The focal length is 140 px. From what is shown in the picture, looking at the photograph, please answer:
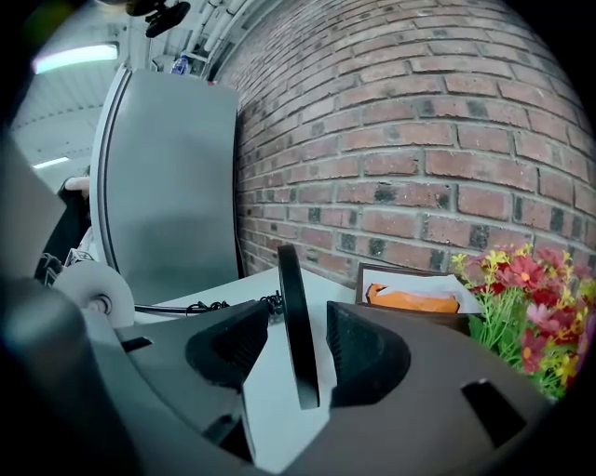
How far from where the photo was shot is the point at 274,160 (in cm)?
44.4

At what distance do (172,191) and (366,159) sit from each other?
59.0 centimetres

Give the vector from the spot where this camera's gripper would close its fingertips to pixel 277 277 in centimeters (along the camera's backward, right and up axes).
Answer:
(-26.0, -4.7, -6.0)

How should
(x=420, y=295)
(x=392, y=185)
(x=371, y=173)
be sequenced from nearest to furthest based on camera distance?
(x=420, y=295) → (x=392, y=185) → (x=371, y=173)

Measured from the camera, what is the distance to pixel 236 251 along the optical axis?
61.5 cm

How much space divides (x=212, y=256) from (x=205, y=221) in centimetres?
14.7

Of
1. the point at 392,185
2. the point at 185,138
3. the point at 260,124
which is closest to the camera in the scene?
the point at 392,185

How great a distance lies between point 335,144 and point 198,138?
1.632 ft

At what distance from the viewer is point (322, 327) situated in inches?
8.22

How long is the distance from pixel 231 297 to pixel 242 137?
693mm

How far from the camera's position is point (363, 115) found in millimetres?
232

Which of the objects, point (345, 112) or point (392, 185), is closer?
point (392, 185)

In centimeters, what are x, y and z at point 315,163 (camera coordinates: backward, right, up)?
(-33.9, 4.4, 18.7)

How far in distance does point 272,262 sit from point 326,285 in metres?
0.262

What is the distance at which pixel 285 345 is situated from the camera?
170mm

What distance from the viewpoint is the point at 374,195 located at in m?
0.256

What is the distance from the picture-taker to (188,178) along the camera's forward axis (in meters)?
0.415

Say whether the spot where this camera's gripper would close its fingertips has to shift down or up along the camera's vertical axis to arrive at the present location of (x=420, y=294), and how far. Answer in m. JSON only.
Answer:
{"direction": "down", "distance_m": 0.028}

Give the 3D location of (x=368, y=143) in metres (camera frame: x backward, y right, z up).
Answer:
(-0.242, 0.144, 0.189)

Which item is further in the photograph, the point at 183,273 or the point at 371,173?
the point at 183,273

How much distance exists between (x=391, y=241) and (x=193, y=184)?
63.0cm

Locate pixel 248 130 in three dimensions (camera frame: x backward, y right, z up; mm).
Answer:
(-534, -227, 478)

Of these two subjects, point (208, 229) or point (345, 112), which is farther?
point (208, 229)

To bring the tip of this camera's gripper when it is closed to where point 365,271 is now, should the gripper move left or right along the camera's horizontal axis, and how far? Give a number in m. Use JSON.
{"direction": "right", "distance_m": 0.123}

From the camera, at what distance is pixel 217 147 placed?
1.517ft

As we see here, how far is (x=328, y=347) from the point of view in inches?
6.59

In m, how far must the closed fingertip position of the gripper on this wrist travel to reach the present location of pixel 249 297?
0.213
